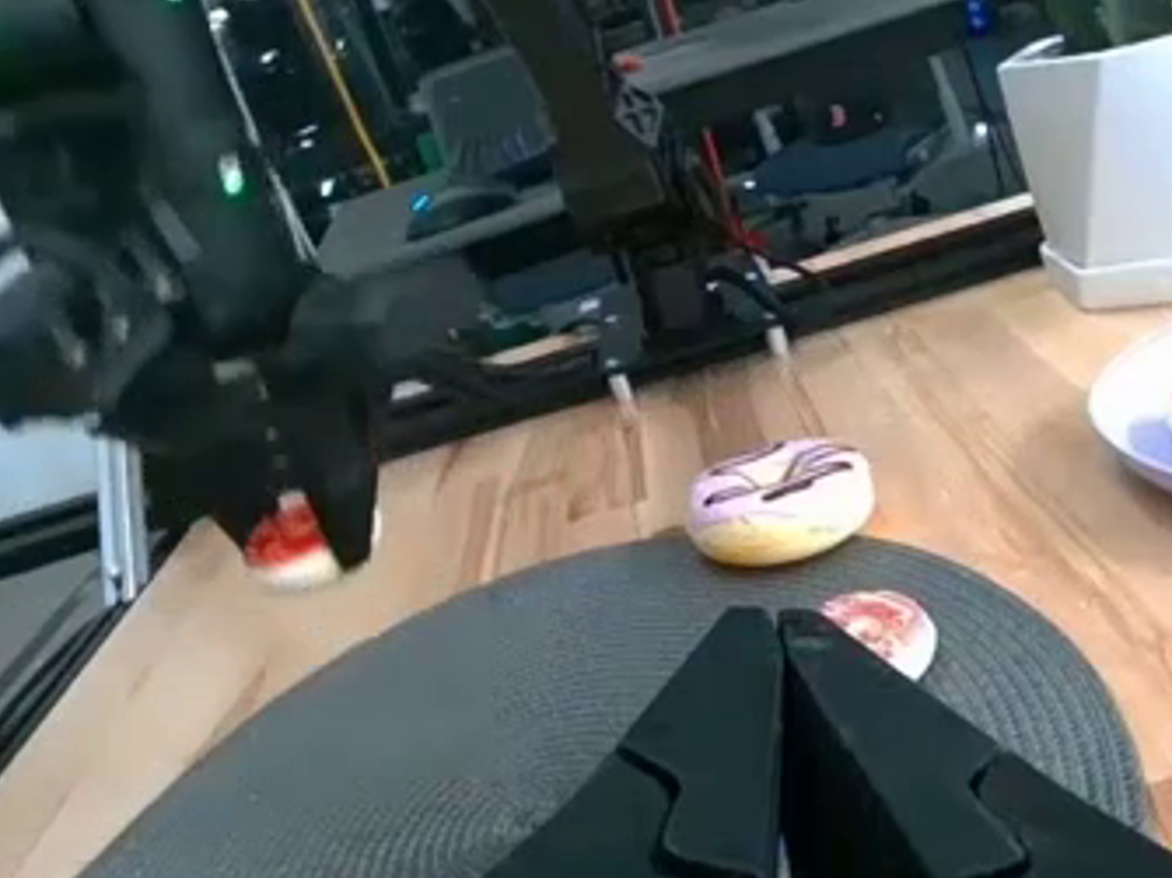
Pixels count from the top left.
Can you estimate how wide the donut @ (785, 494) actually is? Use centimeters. It measures about 8 cm.
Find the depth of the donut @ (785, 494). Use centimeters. That's 47 cm.
